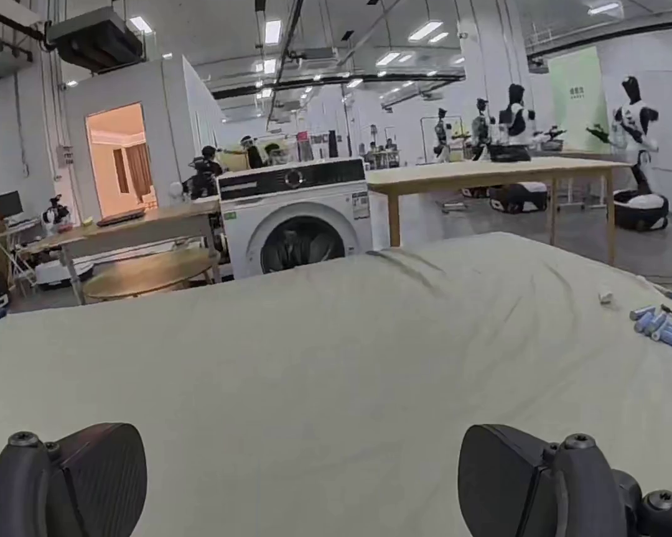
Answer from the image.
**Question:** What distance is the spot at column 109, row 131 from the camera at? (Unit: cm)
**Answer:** 546 cm

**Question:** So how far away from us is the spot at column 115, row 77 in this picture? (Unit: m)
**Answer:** 4.76 m

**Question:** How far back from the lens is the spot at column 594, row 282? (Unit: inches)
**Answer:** 26 in

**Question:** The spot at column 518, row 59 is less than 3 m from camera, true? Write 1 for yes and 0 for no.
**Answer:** 0

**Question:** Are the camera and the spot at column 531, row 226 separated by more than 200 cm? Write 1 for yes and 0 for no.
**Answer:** 1

